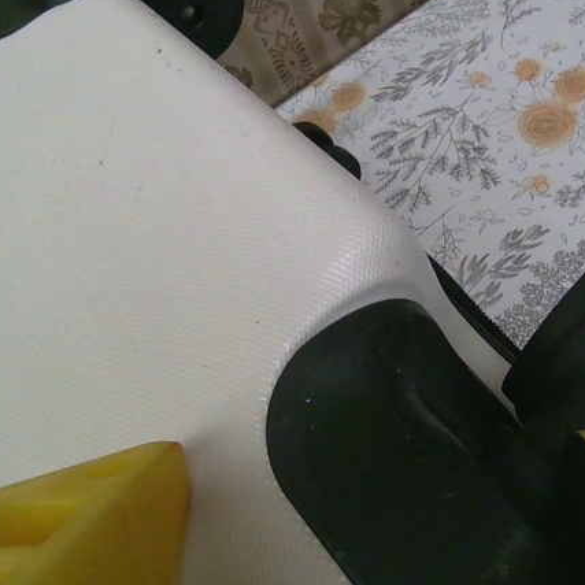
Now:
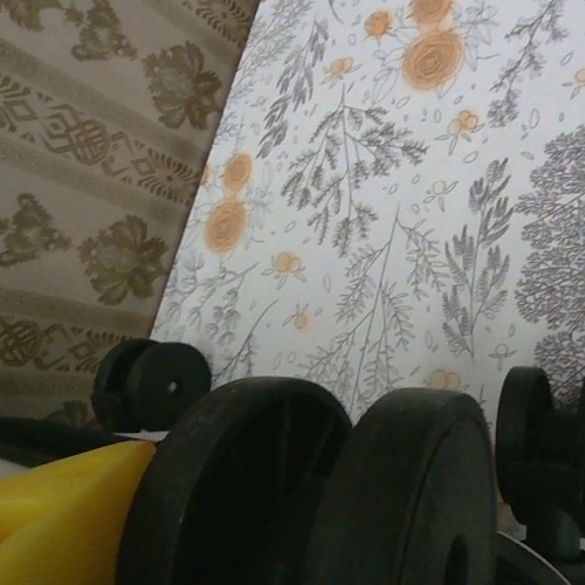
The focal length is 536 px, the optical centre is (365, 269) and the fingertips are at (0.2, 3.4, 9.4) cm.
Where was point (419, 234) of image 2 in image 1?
[452, 237]
